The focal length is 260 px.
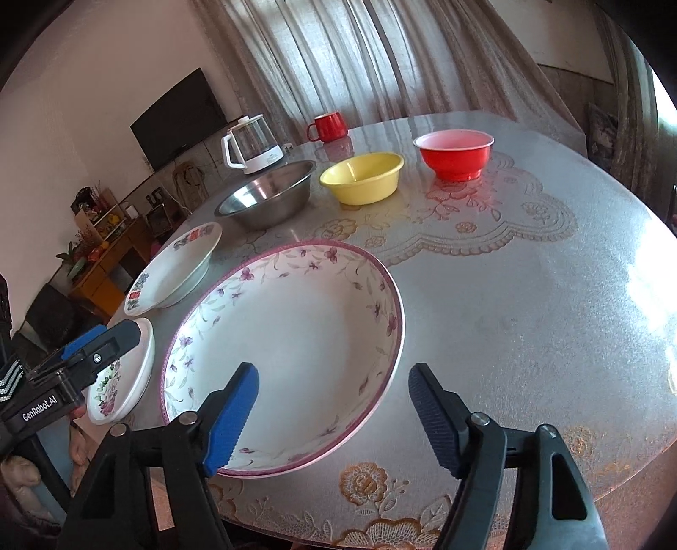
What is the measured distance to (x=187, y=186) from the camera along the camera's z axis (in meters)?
1.987

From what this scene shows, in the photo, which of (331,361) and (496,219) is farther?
(496,219)

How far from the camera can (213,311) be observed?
23.9 cm

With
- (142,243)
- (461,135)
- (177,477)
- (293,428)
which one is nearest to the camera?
(177,477)

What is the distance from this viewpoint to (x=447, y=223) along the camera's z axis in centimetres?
23.6

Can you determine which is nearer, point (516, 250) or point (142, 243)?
point (516, 250)

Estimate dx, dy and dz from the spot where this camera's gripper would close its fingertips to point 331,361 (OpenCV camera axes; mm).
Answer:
(-2, 8, 40)

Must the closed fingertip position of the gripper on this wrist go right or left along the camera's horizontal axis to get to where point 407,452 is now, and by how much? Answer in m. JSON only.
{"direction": "right", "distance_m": 0.039}

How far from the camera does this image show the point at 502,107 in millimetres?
1022

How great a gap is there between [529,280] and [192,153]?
250.1cm

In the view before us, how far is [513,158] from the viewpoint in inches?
11.92

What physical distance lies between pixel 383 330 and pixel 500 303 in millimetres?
88

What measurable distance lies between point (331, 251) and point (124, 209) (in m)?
3.273

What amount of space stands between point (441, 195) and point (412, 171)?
100 mm

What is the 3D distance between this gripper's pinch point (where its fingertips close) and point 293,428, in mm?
53

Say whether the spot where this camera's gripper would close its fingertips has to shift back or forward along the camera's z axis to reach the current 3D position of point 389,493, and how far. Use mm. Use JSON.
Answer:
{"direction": "back", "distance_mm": 25}

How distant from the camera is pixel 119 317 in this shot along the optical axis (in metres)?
0.367

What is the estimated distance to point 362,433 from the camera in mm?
133

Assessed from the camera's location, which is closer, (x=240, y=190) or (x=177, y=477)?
(x=177, y=477)

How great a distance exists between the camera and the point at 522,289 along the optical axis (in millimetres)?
156

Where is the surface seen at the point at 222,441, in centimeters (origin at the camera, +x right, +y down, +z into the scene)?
(-3.5, 4.6, 6.7)

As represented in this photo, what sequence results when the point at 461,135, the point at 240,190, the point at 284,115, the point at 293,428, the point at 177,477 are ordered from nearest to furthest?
the point at 177,477 < the point at 293,428 < the point at 461,135 < the point at 240,190 < the point at 284,115

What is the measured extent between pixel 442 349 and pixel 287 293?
141 millimetres

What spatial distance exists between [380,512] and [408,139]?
61.2 cm

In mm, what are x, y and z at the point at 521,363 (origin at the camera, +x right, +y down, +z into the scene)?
(114, 41, 124)

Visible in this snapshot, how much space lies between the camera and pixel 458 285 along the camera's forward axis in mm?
181

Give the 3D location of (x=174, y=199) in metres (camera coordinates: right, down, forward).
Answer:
(-1.567, -0.949, 2.096)
